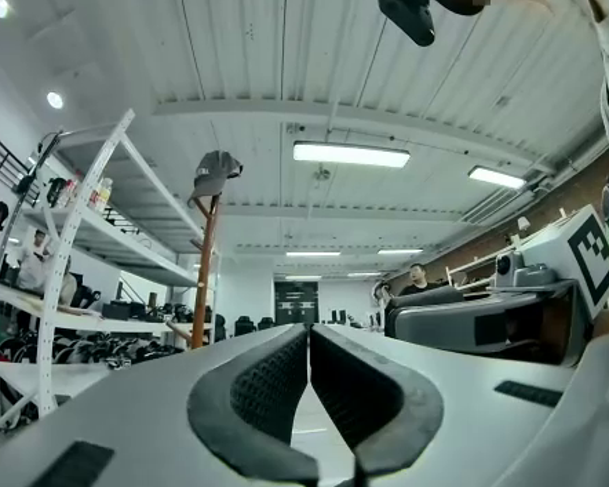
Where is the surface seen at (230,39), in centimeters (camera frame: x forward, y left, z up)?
(109.0, 56.3, 150.8)

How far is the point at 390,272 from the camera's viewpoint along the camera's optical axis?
5274 mm

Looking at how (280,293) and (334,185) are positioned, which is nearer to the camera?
(334,185)

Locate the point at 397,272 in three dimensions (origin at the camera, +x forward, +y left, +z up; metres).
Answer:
(5.199, -2.436, -0.787)

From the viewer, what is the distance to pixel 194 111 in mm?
1496

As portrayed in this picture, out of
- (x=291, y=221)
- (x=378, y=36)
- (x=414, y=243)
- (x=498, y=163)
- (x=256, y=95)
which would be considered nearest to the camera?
(x=378, y=36)

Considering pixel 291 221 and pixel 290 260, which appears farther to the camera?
pixel 290 260

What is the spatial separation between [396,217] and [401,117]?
2.146 metres

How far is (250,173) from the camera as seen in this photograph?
262.7 centimetres

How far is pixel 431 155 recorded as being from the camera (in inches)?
88.62

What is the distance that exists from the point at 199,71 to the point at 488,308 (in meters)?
2.146

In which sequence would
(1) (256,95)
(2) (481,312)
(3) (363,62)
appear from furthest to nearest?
(1) (256,95), (3) (363,62), (2) (481,312)

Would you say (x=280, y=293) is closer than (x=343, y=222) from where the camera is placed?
No

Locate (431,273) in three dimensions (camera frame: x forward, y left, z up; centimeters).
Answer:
(508.1, -341.3, -86.3)

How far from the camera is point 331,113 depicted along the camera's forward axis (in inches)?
62.40

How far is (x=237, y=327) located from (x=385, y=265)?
3923mm

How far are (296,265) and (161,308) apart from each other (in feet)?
12.361

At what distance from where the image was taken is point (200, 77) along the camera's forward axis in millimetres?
1359

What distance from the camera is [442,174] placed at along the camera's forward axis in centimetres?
259.5

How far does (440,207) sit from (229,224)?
4.058 meters

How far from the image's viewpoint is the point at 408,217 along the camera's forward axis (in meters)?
3.624

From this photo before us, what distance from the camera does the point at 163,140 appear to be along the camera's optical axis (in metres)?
1.961

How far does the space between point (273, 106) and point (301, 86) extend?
306mm
